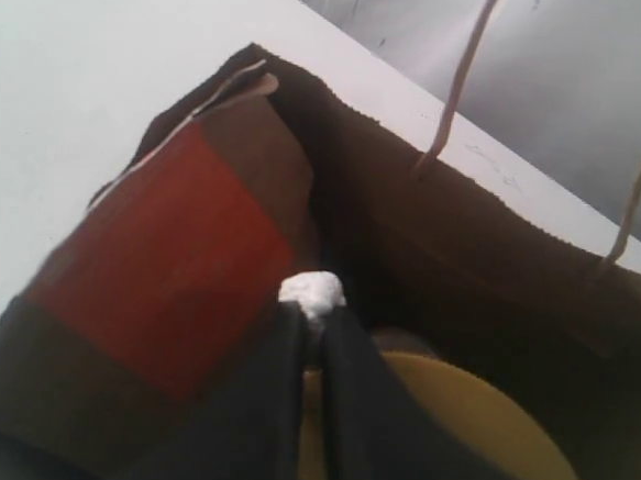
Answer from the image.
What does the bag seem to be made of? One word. Paper
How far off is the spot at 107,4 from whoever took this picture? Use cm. 53.5 cm
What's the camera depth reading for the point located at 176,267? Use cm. 16.4 cm
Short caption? Gripper reaching into an open bag
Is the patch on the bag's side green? No, it's red.
